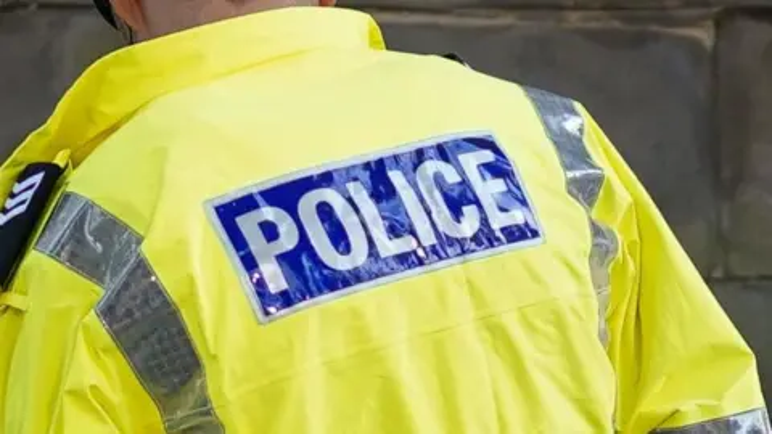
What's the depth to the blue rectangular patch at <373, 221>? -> ~233.4 centimeters
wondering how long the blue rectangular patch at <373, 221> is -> ~27.5 centimeters
